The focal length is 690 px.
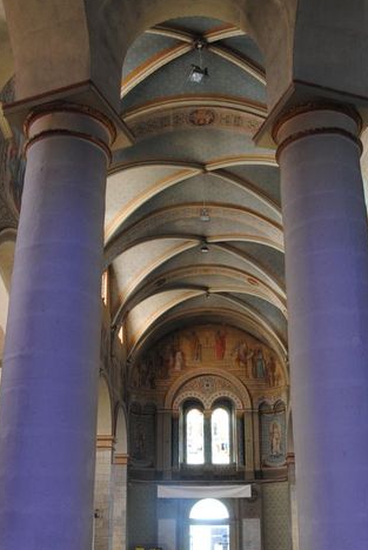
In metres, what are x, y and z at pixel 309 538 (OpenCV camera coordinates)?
(0.89, 1.86, 4.74)

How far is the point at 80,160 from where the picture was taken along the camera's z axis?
582 cm

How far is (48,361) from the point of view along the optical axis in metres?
5.04

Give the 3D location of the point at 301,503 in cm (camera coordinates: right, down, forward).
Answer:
(86, 167, 491)

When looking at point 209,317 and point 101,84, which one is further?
point 209,317

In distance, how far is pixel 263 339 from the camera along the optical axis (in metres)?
25.6

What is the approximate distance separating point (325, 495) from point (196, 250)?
14.4 m

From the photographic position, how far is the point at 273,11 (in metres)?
6.54

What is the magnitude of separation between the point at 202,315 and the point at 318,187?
1980cm

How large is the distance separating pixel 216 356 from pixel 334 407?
2123 cm

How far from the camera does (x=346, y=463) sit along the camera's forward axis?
4773mm

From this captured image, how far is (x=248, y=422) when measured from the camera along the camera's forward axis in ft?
83.3

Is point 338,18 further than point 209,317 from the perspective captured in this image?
No

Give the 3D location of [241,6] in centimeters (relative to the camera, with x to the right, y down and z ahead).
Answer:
(58, -268, 698)

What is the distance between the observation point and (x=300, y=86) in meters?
5.96

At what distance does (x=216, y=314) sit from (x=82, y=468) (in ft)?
67.0

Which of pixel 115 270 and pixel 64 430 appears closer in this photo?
pixel 64 430

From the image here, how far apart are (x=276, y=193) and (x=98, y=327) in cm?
992

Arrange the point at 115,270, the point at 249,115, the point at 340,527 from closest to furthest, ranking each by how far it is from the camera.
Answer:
1. the point at 340,527
2. the point at 249,115
3. the point at 115,270

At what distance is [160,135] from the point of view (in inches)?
525

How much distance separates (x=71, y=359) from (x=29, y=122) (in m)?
2.26

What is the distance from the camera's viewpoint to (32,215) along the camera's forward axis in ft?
18.4

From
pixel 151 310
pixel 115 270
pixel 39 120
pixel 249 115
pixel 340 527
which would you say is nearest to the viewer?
pixel 340 527
